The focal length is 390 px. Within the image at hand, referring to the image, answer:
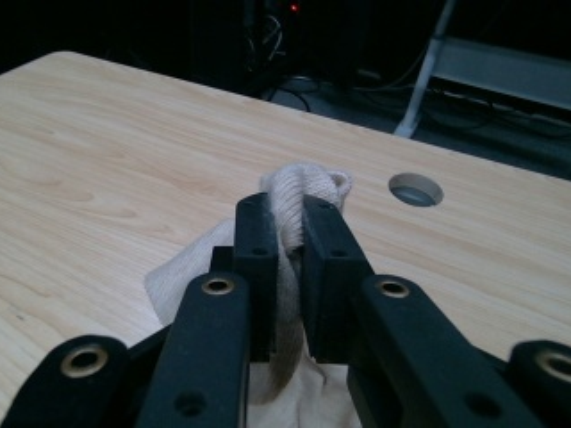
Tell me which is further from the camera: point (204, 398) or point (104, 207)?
point (104, 207)

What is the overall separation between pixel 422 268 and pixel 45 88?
1.623 feet

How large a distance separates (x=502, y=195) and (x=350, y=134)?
160 mm

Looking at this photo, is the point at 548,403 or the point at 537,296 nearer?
the point at 548,403

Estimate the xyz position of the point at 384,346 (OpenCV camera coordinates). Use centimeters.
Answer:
(1.5, 2.1, 6.2)

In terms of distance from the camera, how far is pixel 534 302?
293 millimetres

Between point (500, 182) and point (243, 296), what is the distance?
1.292 ft

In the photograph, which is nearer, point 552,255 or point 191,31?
point 552,255

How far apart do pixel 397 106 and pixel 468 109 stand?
33.8 cm

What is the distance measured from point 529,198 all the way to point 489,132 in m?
1.549

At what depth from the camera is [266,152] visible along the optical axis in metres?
0.403

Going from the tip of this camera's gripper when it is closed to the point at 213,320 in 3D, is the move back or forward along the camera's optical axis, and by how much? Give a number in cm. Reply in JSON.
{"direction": "back", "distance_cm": 5.1}

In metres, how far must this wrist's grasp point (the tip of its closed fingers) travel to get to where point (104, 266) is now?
0.219

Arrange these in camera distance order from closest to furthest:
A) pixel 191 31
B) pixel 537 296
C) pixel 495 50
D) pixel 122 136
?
pixel 537 296 → pixel 122 136 → pixel 191 31 → pixel 495 50

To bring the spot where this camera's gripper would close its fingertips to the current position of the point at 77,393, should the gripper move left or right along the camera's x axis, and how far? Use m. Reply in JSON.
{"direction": "left", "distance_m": 0.027}

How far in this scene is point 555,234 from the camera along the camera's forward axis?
34.8 cm

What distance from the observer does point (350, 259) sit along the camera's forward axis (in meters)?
0.077

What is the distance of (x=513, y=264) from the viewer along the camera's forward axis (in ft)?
1.042

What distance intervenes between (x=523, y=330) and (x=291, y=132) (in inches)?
10.98

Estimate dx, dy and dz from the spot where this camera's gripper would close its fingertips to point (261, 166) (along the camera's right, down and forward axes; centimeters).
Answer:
(-2.3, -5.3, 27.3)

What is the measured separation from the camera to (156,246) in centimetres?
30.0

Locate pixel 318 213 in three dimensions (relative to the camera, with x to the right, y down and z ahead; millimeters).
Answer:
(8, 0, 97)

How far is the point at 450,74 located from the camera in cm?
147.9

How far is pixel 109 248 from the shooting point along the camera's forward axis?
295 mm

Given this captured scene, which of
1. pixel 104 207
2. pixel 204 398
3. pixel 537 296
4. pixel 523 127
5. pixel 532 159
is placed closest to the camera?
pixel 204 398

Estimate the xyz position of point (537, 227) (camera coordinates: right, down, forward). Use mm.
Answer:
(216, 12, 352)

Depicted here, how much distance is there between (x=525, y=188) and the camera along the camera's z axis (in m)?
0.391
